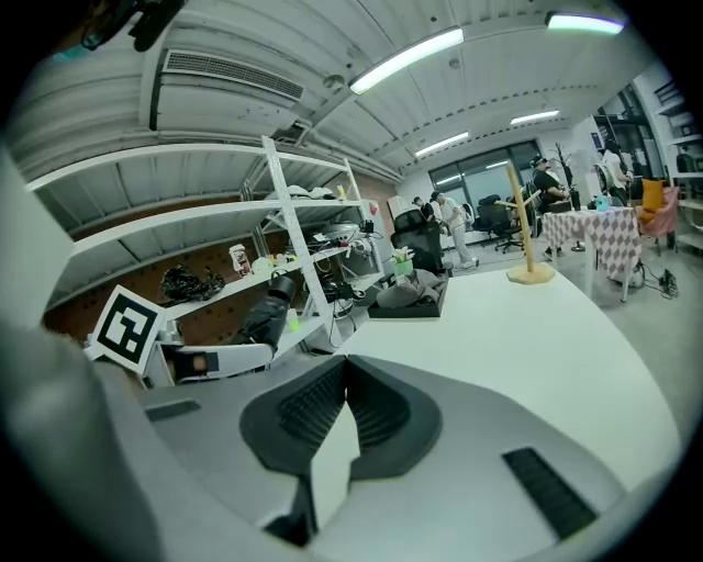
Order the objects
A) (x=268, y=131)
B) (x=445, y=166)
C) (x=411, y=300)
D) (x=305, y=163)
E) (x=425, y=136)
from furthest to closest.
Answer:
(x=445, y=166), (x=425, y=136), (x=268, y=131), (x=305, y=163), (x=411, y=300)

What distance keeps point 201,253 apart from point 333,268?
1501 millimetres

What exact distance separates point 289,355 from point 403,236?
1654 millimetres

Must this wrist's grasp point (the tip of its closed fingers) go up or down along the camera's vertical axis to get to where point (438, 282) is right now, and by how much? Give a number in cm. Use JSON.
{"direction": "up", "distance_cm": 3.3}

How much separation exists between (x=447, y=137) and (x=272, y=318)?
176.17 inches

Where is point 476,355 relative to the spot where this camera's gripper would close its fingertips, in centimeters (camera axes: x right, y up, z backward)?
(23.0, -8.7, -13.0)

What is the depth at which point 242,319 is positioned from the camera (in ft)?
4.189

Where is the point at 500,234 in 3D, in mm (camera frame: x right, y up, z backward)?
(3278, 914, -2839)

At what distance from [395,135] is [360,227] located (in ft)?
8.754

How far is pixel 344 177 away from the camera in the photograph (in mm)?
2940

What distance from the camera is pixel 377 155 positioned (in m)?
3.266

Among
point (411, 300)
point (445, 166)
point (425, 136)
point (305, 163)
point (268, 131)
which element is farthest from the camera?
point (445, 166)

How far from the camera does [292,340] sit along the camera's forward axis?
0.948m

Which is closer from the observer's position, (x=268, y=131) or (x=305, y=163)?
(x=305, y=163)

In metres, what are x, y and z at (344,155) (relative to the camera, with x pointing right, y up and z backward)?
(-0.100, 2.075, -2.479)

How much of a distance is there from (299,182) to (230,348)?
192.9 cm

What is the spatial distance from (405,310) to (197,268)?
1.517 meters

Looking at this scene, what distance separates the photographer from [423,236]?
1.505 m

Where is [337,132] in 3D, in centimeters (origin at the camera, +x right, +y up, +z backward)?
(-20.7, 239.9, -224.8)

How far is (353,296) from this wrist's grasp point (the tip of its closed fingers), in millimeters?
1219

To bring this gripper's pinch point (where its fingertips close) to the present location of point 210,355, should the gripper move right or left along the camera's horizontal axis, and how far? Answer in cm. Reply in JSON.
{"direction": "left", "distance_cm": 13.1}

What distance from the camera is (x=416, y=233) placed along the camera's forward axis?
5.058ft

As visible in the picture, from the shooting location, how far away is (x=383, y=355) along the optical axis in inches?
13.34

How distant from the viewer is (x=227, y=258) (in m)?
1.260

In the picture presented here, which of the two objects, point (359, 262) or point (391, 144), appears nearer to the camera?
point (359, 262)

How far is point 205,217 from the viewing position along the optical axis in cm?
72.2

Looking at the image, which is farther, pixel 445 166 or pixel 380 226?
pixel 445 166
